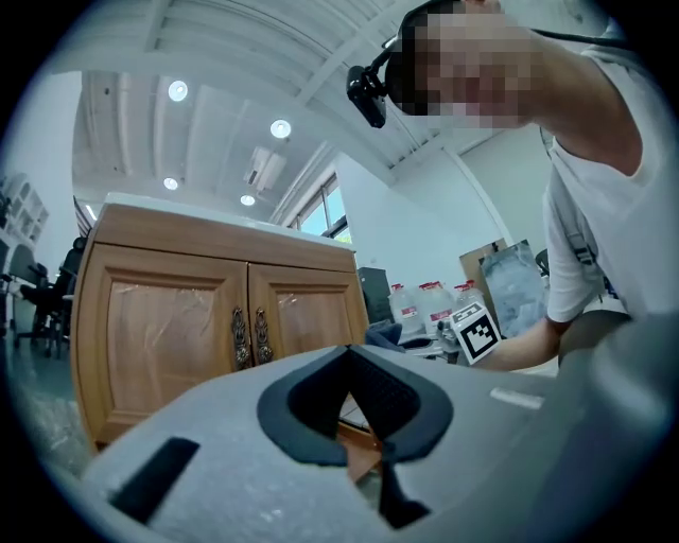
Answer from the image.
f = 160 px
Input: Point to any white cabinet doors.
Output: I can't tell, because I don't see any white cabinet doors.
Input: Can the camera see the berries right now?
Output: no
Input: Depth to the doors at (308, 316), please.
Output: 0.31 metres
